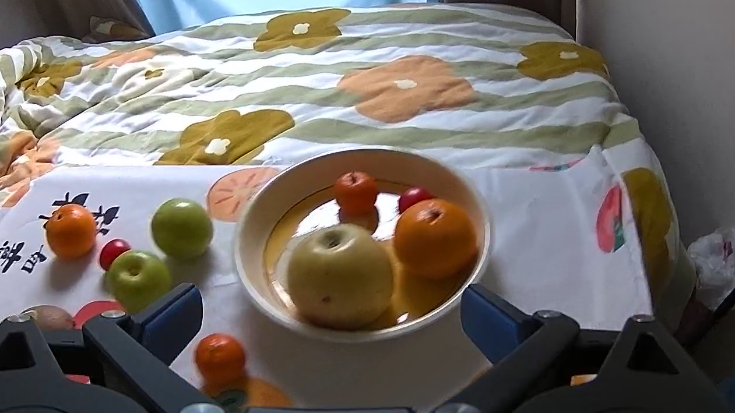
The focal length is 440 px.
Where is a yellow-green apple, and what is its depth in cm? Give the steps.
Position in the image: (339, 274)
Edge pixels: (288, 295), (392, 263)
Size in pixels = √((392 - 288)² + (295 - 263)²) = 109 px
True size ≈ 7.0 cm
Distance from the camera = focal length · true size / size in pixels = 440 · 7.0 / 109 = 28.3 cm
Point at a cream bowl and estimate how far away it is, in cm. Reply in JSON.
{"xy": [259, 212], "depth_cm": 36.8}
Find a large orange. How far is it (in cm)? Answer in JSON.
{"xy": [434, 239], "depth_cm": 28.9}
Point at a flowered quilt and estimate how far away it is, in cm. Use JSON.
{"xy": [380, 90], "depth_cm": 90.3}
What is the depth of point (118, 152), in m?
0.921
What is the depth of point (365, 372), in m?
0.272
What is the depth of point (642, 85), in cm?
87.8
